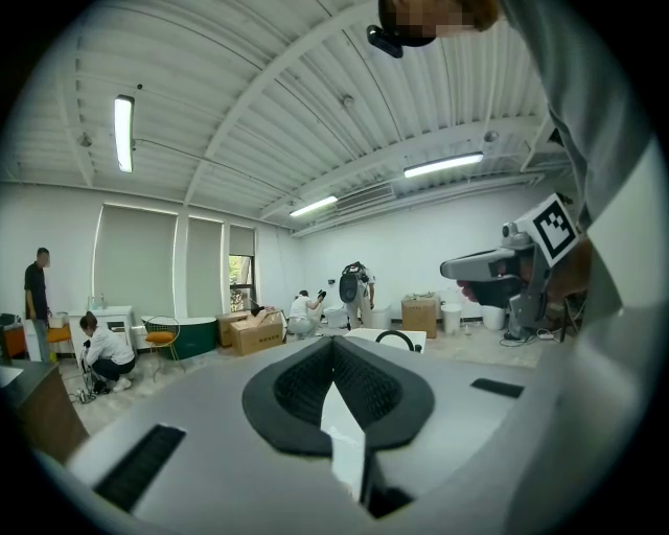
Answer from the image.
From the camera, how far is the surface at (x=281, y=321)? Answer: 2.5 metres
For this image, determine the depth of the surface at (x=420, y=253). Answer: 3.0 metres
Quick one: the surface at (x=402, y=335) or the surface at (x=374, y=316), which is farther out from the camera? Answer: The surface at (x=374, y=316)
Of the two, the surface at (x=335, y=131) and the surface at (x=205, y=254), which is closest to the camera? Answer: The surface at (x=335, y=131)
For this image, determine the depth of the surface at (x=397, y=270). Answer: 3.2 metres
